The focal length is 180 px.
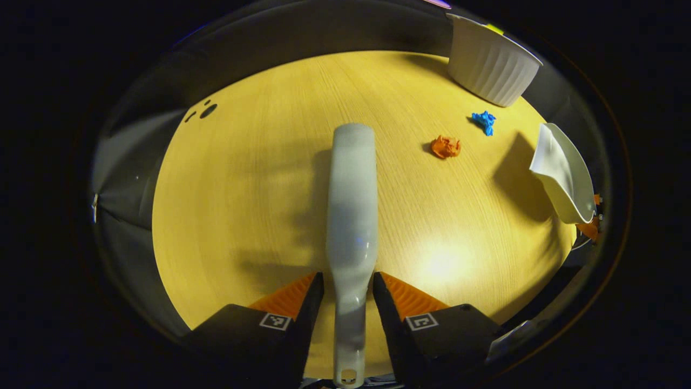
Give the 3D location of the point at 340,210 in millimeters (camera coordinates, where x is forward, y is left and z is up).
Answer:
(118, 3, -10)

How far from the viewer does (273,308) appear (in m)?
0.077

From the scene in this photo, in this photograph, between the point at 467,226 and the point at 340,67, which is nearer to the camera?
the point at 467,226

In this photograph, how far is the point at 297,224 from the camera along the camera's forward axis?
6.43 inches

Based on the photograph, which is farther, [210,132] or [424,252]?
[210,132]

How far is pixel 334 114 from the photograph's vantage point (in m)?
0.209

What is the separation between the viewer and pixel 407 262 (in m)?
0.145

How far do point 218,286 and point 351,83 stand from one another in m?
0.394

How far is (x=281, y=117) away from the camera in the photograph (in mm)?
215

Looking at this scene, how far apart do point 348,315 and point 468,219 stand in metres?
0.159

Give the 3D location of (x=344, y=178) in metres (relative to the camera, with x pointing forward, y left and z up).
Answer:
(0.124, 0.000, 0.016)

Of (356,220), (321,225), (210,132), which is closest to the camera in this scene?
(356,220)

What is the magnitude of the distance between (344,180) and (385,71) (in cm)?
31.2

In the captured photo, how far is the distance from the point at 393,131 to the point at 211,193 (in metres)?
0.255

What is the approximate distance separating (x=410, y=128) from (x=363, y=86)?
0.419 feet

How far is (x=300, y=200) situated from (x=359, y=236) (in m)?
0.085

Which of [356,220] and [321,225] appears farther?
[321,225]

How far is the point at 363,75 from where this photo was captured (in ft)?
0.804

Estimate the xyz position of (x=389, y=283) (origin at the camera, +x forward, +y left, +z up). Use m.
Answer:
(0.113, -0.034, -0.074)

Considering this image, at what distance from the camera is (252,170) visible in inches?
7.39

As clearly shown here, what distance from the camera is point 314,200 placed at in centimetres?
17.0

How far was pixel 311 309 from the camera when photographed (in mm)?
85

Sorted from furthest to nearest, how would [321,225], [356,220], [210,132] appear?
[210,132] → [321,225] → [356,220]
